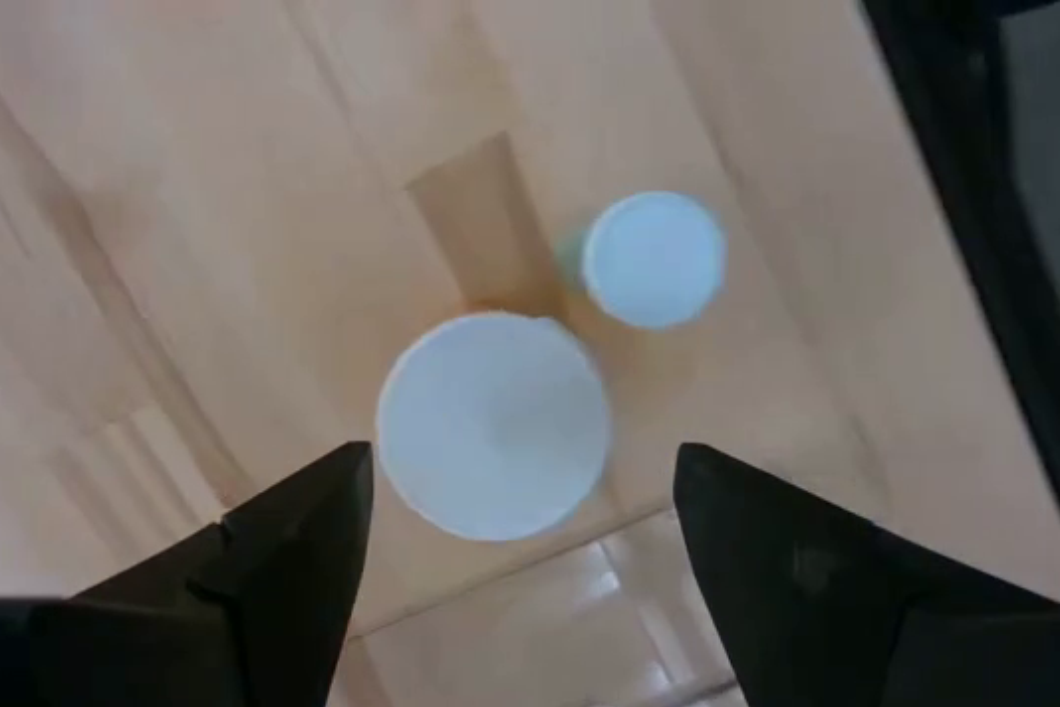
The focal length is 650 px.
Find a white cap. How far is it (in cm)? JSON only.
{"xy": [654, 255], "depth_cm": 12.4}
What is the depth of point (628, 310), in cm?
12.5
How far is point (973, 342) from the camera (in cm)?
18.7
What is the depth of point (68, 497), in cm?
19.0
